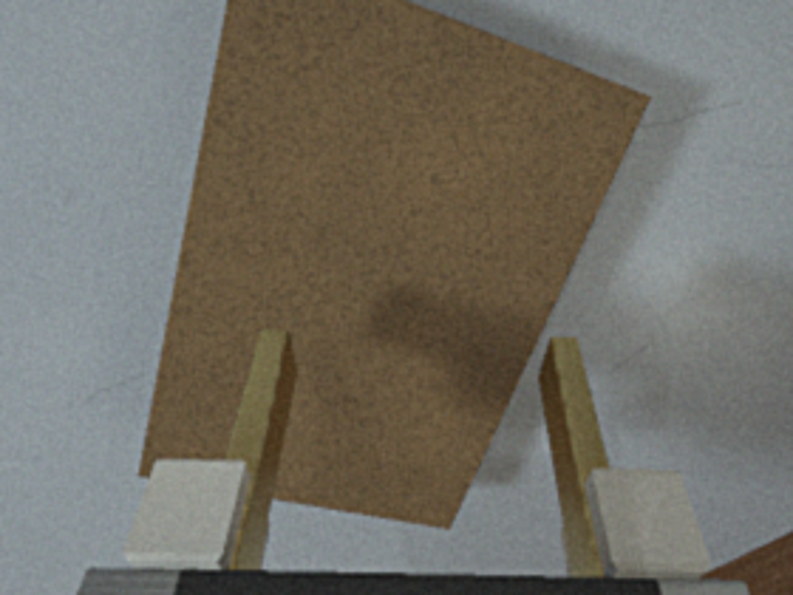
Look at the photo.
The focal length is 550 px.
Query: Does the extended centerline of the gripper come within 4.2 centimetres of the box at <375, 233>? Reply YES or NO.
Result: YES
Query: Could you tell me how far to the left or right the surface at <766, 137> is from the fingers in cm? No need to be exact. Leave out the unit. Count left as positive.
Result: -12
Query: remaining end effector advance to the box at <375, 233> in cm? No need to be exact. Leave out the unit.
Result: 3
Query: Ignoring left-right and up-down, how far ahead of the fingers along the gripper's pointing direction is the surface at <766, 137> in cm? No need to be exact. Leave out the unit.
Result: 8
